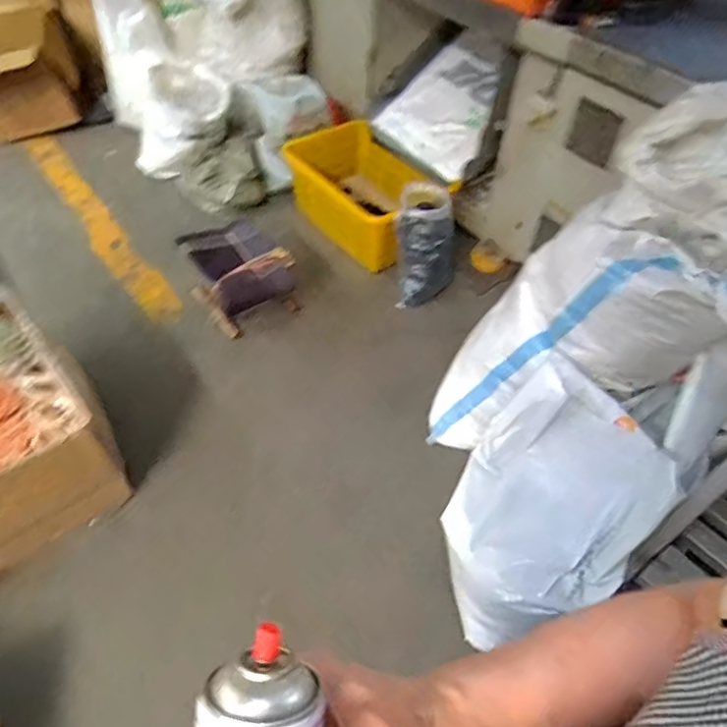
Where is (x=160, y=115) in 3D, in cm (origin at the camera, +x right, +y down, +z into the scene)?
(-75.3, -92.1, 205.2)

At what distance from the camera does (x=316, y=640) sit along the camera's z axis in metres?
1.31

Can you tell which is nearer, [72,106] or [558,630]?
[558,630]

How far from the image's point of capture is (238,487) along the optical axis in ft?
4.58

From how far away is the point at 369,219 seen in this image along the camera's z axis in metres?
1.80

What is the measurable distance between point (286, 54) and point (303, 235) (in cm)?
75.6

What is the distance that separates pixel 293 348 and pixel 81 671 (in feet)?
3.19

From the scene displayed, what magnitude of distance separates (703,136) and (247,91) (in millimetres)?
1584

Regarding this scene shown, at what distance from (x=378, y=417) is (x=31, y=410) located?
86.4 centimetres

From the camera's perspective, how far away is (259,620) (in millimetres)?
1311

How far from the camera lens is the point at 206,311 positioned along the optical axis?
5.841 ft

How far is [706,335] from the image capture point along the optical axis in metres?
1.07

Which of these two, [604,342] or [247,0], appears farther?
[247,0]

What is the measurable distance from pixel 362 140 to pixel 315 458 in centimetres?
122.8

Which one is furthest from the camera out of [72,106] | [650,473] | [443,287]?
[72,106]

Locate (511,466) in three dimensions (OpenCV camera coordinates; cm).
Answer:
(34.2, 23.8, 128.0)

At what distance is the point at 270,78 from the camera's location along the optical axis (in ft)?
7.35

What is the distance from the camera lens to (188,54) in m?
2.35

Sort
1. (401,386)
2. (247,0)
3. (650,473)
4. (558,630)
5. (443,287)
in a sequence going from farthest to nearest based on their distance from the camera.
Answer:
(247,0)
(443,287)
(401,386)
(650,473)
(558,630)

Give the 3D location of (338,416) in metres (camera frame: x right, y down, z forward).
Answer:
(-0.072, 0.152, 1.595)

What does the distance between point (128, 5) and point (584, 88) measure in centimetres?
173.5

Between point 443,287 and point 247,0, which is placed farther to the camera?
point 247,0

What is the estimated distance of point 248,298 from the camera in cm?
170.5
